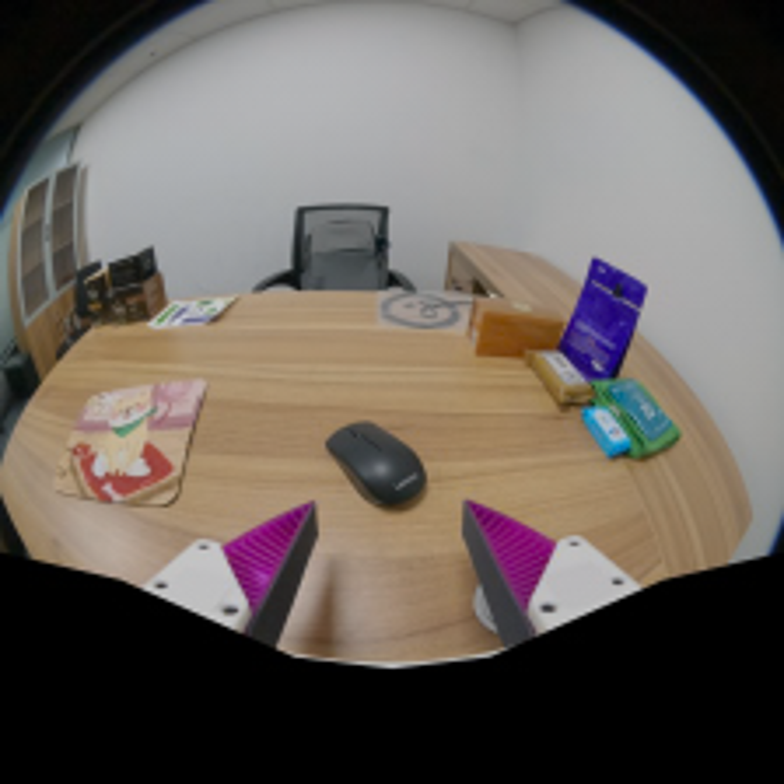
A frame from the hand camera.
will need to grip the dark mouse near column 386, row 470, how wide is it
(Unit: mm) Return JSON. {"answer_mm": 50}
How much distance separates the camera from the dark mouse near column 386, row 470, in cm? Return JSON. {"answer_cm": 25.9}
